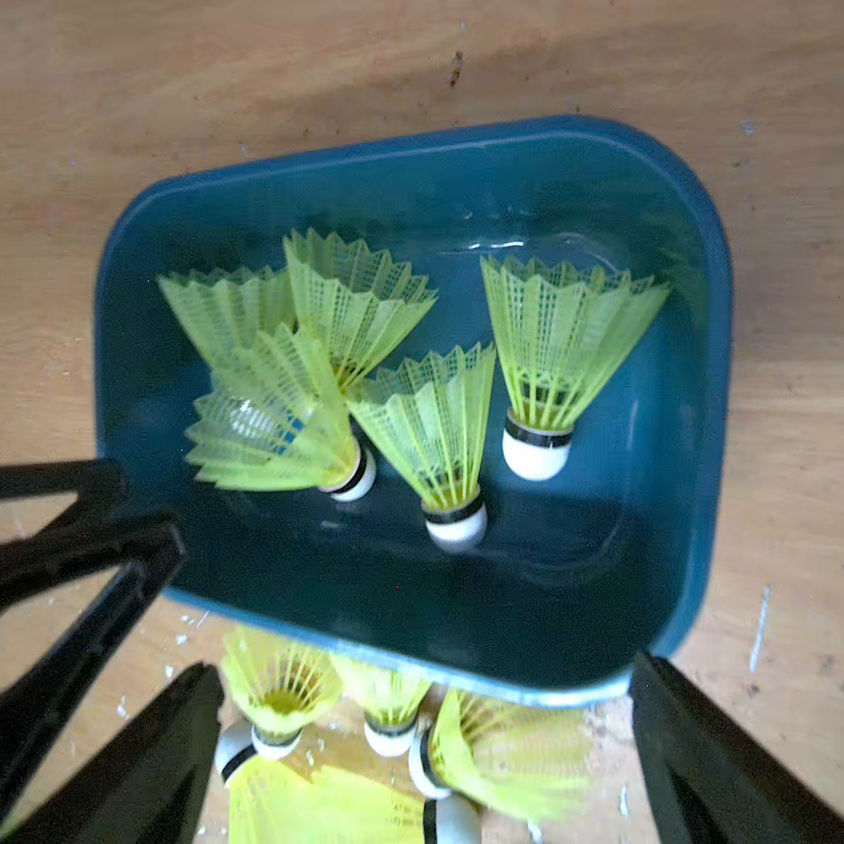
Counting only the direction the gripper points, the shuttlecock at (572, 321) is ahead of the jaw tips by eight centimetres.
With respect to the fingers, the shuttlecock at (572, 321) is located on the right.
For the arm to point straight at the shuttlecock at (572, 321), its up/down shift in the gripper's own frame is five centimetres up.
